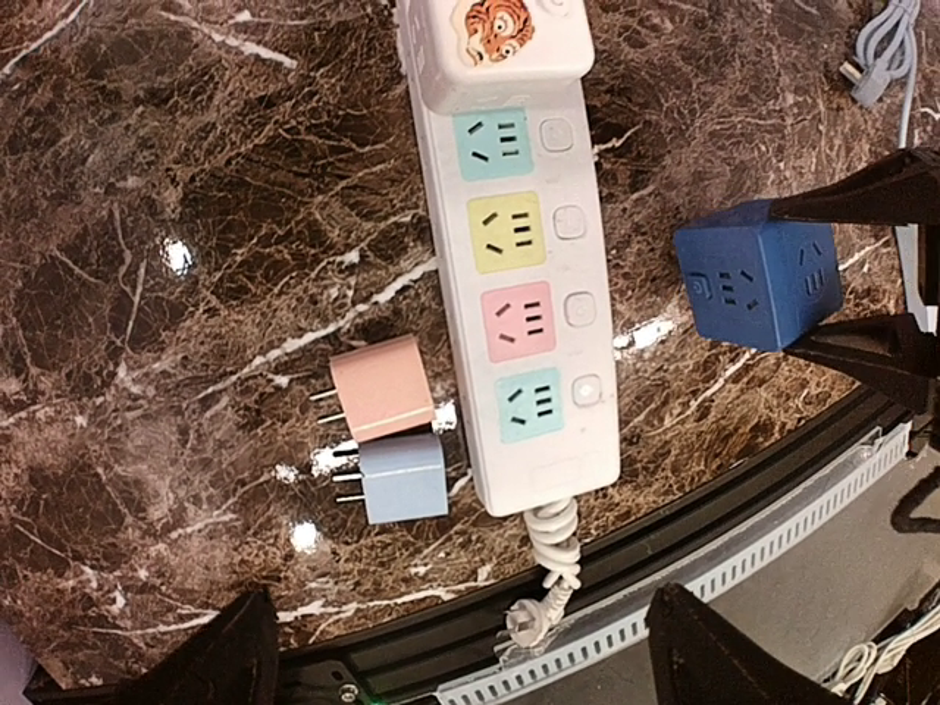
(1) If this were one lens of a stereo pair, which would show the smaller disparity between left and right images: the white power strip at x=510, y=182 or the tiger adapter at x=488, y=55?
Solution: The white power strip
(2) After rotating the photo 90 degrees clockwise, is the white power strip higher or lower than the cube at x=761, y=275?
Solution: Higher
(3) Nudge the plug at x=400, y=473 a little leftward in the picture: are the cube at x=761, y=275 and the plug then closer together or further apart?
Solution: Further apart
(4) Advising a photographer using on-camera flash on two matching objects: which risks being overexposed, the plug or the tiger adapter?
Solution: The tiger adapter
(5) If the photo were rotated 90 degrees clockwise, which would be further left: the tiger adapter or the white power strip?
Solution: The white power strip
